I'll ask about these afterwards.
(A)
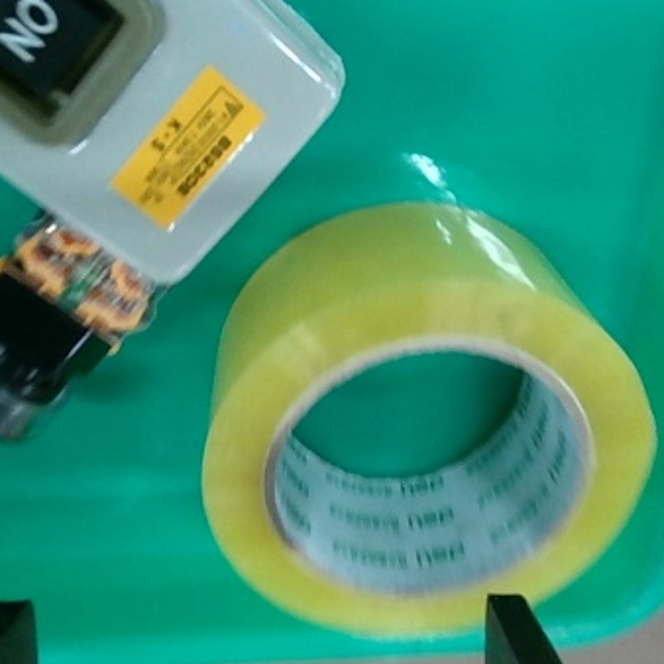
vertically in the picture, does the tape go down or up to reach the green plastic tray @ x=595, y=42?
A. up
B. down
A. up
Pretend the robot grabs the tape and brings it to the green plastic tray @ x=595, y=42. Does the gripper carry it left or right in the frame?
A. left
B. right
B. right
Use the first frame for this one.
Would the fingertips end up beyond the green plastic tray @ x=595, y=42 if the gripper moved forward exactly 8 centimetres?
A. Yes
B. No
A. Yes
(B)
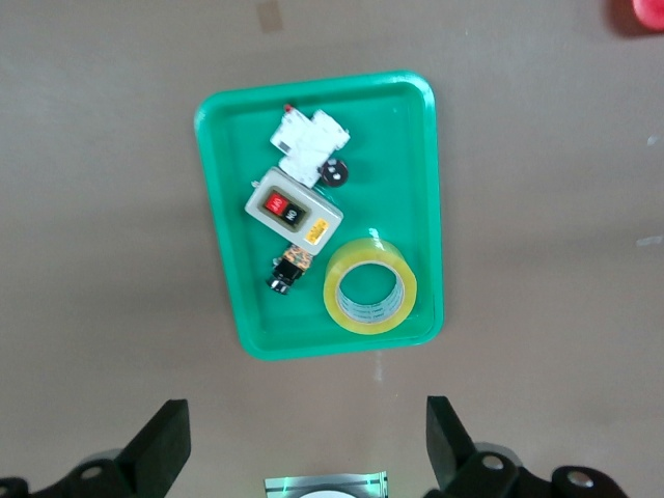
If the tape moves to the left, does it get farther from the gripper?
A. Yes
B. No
B. No
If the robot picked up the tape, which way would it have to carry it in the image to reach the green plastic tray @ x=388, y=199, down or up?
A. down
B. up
B. up
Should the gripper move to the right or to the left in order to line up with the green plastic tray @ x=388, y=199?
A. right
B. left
A. right
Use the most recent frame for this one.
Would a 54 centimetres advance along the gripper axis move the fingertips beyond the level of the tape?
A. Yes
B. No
A. Yes
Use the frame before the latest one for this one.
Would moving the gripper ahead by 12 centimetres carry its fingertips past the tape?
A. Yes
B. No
A. Yes
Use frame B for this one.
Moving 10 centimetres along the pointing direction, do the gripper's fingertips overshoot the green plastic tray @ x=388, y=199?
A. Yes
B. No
B. No
